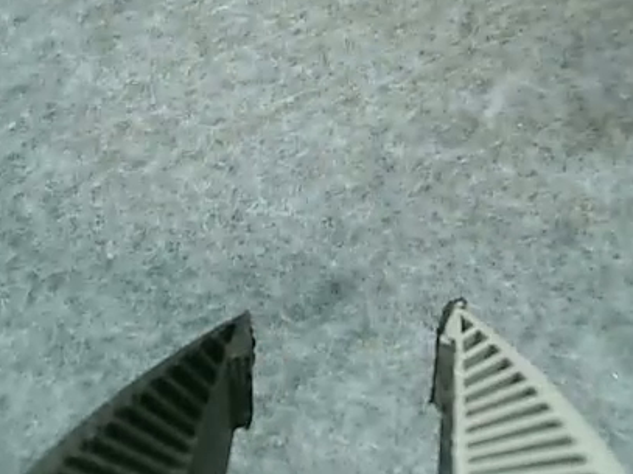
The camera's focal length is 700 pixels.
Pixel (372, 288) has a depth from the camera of sixteen centimetres.
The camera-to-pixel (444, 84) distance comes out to seventeen centimetres.
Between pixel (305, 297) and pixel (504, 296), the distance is five centimetres.
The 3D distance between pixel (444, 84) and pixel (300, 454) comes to nine centimetres.
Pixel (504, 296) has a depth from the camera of sixteen centimetres.
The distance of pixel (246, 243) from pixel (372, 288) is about three centimetres.
